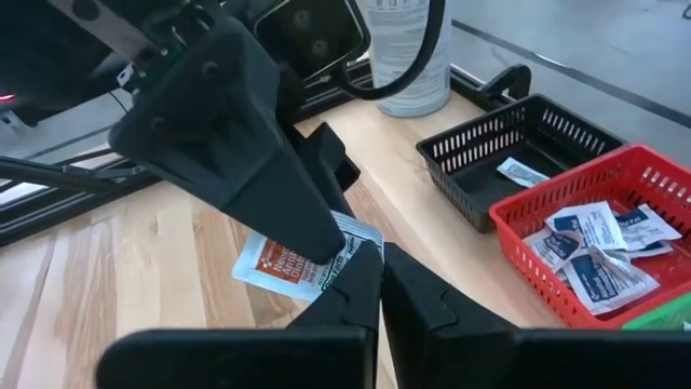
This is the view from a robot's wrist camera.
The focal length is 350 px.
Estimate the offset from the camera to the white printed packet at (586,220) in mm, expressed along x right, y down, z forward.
205, 22, 296

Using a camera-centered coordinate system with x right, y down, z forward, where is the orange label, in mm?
-20, 22, 110

